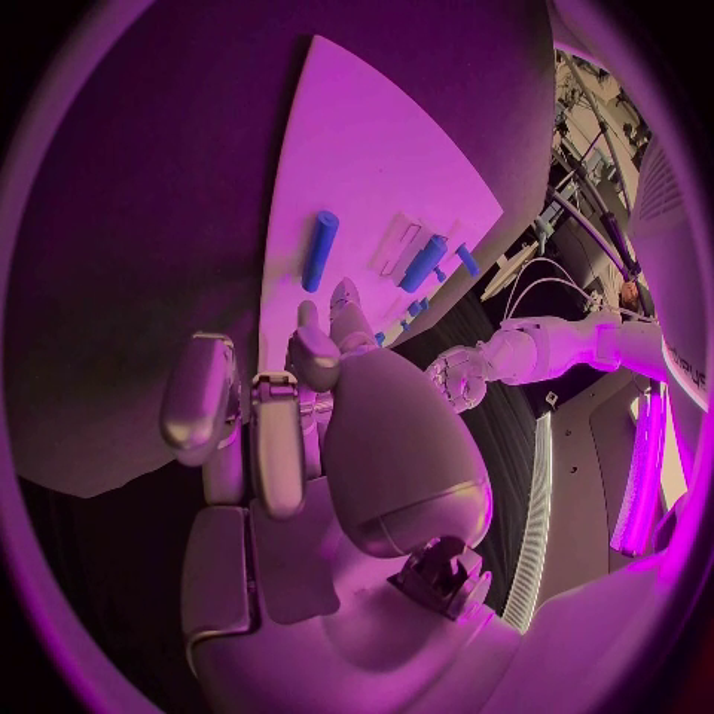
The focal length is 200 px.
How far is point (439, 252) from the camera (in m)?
0.178
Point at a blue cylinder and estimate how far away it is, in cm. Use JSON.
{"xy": [326, 226], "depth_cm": 10.6}
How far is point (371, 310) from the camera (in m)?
0.281
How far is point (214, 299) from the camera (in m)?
0.114
